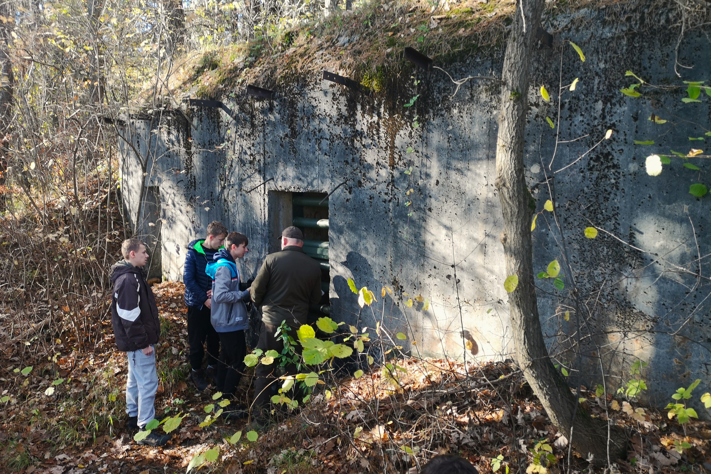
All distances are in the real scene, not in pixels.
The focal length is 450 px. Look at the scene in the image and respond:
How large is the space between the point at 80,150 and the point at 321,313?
4514 mm

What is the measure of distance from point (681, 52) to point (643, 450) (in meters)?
2.83

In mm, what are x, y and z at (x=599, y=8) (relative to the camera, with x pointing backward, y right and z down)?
(-3537, 1928, -1802)

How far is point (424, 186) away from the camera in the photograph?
4551mm

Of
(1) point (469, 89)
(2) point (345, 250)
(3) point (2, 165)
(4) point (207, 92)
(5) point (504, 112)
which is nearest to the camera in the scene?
(5) point (504, 112)

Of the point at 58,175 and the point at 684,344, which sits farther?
the point at 58,175

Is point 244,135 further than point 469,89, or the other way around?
point 244,135

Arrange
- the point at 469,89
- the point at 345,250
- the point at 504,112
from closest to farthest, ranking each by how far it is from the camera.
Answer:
the point at 504,112 → the point at 469,89 → the point at 345,250

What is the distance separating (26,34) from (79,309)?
4.90 meters

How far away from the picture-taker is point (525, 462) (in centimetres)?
321

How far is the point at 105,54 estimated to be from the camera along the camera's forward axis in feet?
23.9

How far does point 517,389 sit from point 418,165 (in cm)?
229

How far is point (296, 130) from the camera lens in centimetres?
561

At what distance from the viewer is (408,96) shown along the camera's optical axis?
15.2ft

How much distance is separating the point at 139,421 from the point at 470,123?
4.48 meters

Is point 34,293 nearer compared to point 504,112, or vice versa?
point 504,112

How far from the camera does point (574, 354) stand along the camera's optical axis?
3814mm

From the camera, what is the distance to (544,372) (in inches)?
124

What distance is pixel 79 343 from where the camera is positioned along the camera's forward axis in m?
6.24

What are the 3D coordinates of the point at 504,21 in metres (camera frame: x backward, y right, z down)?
(-4.06, 1.35, -1.95)

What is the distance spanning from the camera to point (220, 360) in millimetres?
5348

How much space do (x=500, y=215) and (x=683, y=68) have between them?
1.67 metres

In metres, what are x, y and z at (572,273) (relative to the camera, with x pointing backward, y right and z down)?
(-3.74, 1.81, 0.31)
